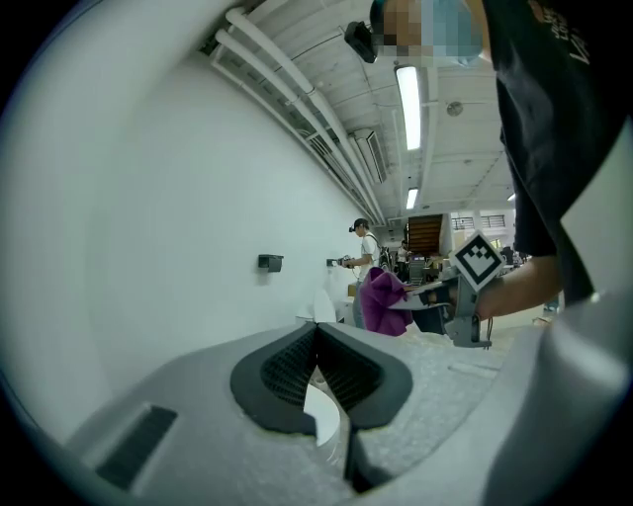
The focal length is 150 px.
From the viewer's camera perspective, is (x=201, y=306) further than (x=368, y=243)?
No

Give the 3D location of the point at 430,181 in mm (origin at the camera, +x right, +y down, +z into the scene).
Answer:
(2690, -1655, 2843)

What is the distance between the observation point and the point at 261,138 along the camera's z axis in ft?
3.712

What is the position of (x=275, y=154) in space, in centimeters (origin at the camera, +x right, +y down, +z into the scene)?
(-40.7, -95.0, 129.1)

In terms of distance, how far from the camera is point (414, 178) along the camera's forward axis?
2.828 metres

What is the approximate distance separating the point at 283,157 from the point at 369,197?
2479mm

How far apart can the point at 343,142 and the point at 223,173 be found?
4.987 feet

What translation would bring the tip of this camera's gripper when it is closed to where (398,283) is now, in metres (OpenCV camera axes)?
(0.114, -0.005, 0.096)

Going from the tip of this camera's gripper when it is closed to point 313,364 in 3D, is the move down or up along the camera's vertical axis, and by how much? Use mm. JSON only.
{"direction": "down", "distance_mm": 31}

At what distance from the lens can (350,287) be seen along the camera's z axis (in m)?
2.766

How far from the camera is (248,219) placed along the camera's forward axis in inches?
41.35

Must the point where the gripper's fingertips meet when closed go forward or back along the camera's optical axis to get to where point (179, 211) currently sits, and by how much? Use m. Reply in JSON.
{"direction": "forward", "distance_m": 0.529}

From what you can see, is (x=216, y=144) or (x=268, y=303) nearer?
(x=216, y=144)

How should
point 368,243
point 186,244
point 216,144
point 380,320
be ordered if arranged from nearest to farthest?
point 380,320 → point 186,244 → point 216,144 → point 368,243

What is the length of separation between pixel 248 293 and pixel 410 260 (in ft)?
17.375

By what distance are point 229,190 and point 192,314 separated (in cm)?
83.3

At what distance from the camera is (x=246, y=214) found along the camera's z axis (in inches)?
40.79

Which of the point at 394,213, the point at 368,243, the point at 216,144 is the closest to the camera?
the point at 216,144

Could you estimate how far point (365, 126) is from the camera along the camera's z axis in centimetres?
168.7

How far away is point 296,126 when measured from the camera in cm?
156.6

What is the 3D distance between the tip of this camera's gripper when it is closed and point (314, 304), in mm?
1124

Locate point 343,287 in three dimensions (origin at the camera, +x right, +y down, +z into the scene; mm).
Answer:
(474, 641, 2585)

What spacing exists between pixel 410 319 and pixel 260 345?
262mm

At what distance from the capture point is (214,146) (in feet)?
2.541

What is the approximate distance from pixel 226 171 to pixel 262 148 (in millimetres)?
474

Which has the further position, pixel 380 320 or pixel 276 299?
pixel 276 299

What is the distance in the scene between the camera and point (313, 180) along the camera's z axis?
1.882 m
